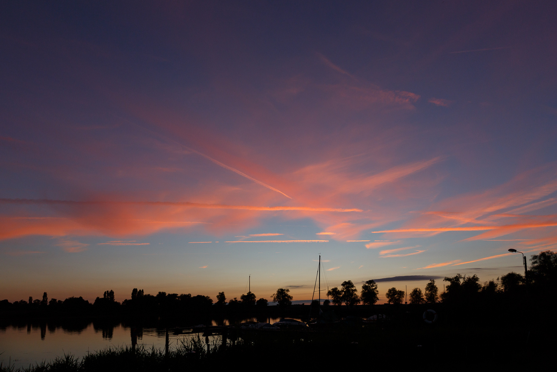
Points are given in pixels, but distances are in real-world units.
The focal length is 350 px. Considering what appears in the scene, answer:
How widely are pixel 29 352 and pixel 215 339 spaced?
5307 centimetres

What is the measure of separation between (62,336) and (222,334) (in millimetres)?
79997

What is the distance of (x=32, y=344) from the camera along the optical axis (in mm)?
60688

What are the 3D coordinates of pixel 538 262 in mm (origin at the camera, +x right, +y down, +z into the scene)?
(52703, 15501, 71812)

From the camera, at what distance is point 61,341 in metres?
65.4

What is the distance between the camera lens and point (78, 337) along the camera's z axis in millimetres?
71125

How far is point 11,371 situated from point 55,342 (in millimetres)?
65012

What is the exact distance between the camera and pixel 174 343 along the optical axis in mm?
45656

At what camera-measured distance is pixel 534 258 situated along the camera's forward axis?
7388 centimetres

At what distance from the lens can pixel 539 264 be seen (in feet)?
226

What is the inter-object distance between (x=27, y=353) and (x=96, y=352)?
172ft

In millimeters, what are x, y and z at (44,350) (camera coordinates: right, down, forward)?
(-35546, 24890, 53844)

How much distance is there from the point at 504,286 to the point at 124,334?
77.6 metres

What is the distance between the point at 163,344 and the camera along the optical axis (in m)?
50.6

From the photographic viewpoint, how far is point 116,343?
58.5 metres

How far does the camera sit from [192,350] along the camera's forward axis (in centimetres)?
1244

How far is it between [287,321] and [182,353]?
5134 centimetres

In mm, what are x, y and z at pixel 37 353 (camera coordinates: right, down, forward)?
(-34545, 23977, 50906)
